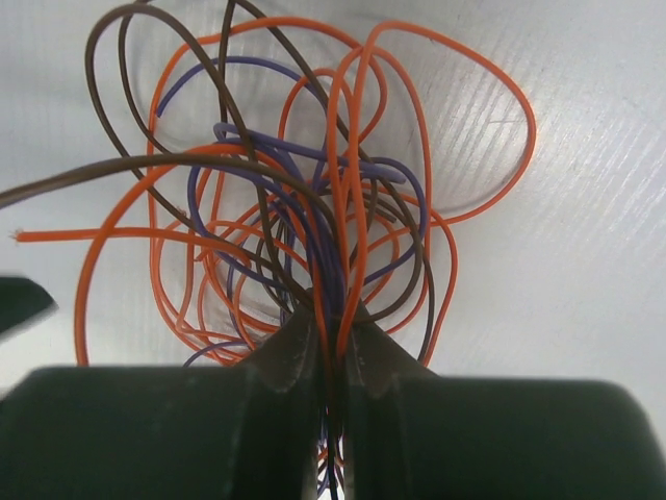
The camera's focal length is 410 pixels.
Q: Pixel (394, 293) is how far from the camera (inches)?
A: Approx. 6.8 inches
Q: Give me the depth of pixel (548, 301). In inches, please.
A: Approx. 6.3 inches
Q: depth from camera for pixel (645, 134)
In inches, please.
A: Approx. 5.3 inches
Q: Which one is deeper in the image, pixel (337, 239) or pixel (545, 248)?
A: Pixel (545, 248)
